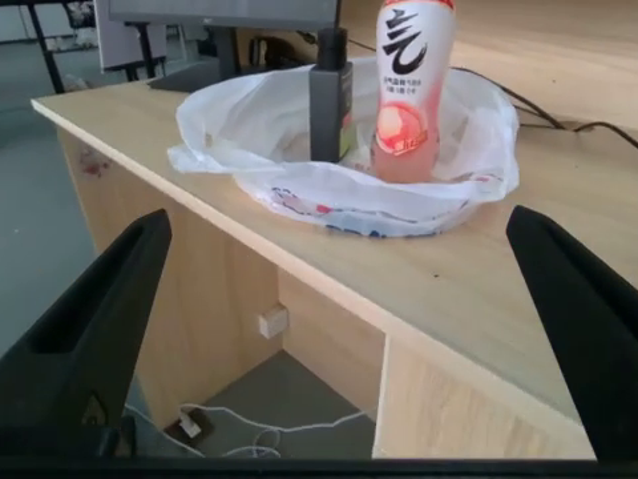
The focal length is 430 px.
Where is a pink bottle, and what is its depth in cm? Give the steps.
Position in the image: (410, 92)
Edge pixels: (379, 89), (441, 92)
Size in the image = sqrt((441 - 379)^2 + (92 - 89)^2) = 62 px
Real size ≈ 5.7 cm
Depth = focal length * real size / size in the image = 430 * 5.7 / 62 = 39.5 cm
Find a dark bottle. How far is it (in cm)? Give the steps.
Position in the image: (330, 108)
Edge pixels: (310, 94), (351, 94)
Size in the image = 351 - 310 = 41 px
Real size ≈ 4.7 cm
Depth = focal length * real size / size in the image = 430 * 4.7 / 41 = 49.3 cm
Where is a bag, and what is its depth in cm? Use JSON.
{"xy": [471, 159], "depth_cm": 41.3}
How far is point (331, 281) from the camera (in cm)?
34.2
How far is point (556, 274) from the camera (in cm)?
9.9
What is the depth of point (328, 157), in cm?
50.2
